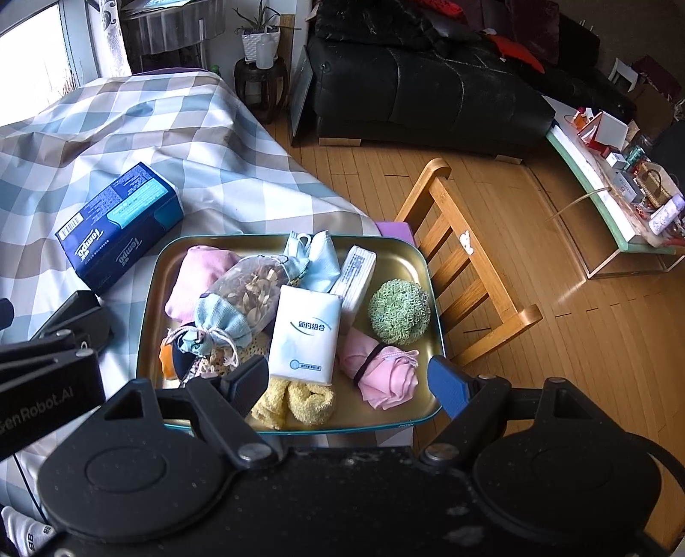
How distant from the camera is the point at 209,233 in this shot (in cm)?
36.8

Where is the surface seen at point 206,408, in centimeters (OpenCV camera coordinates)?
(-3.6, 3.1, 7.0)

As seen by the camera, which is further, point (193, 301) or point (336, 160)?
point (336, 160)

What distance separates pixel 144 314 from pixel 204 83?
0.575 metres

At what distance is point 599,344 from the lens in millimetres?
844

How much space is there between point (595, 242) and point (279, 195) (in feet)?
4.480

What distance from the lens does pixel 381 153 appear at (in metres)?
1.111

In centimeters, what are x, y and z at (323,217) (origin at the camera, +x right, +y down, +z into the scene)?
(-3.4, -8.2, 39.6)

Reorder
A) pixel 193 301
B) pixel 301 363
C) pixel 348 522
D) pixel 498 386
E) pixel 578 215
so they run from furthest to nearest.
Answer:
1. pixel 578 215
2. pixel 193 301
3. pixel 301 363
4. pixel 498 386
5. pixel 348 522

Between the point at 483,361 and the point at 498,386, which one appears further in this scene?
the point at 483,361

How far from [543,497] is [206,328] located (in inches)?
9.44

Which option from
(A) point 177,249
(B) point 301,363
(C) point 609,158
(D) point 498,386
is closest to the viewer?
(D) point 498,386

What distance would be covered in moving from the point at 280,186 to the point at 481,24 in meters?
2.084

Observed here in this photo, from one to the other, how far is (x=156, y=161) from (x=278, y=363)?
0.389 metres

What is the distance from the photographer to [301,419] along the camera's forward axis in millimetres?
252

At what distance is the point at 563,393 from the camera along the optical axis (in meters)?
0.074

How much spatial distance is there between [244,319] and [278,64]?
42.36 inches

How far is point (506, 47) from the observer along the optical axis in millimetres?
1327

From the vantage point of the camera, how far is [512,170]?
1229 mm

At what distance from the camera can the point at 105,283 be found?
11.61 inches

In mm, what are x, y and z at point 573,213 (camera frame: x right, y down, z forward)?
(998, -314, 1158)

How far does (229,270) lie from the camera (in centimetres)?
27.3

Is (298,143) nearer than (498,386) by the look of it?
No
